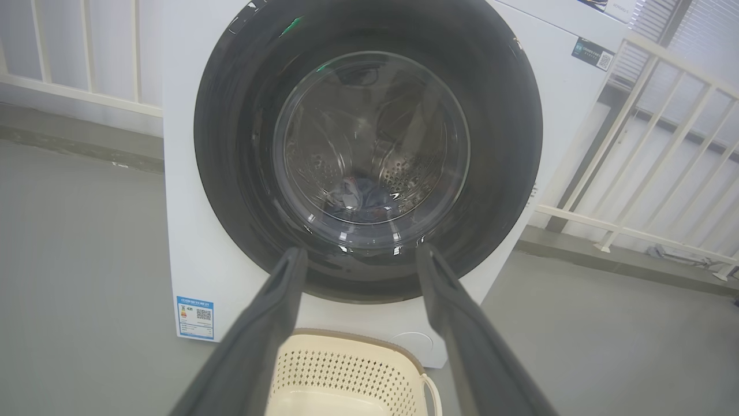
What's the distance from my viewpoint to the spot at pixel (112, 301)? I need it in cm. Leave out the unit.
60.5

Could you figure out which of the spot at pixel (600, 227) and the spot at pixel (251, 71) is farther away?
spot at pixel (600, 227)

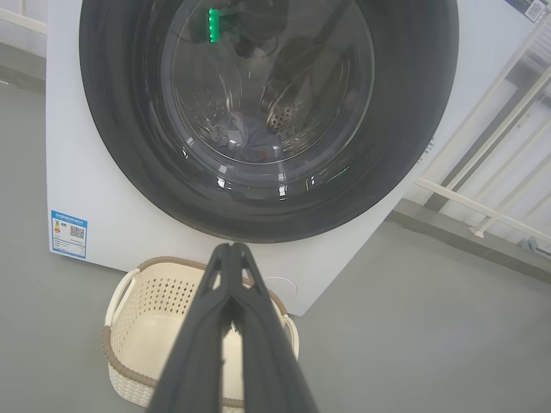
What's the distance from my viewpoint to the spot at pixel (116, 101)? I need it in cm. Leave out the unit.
35.7

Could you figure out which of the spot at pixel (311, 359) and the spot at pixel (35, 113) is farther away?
spot at pixel (35, 113)

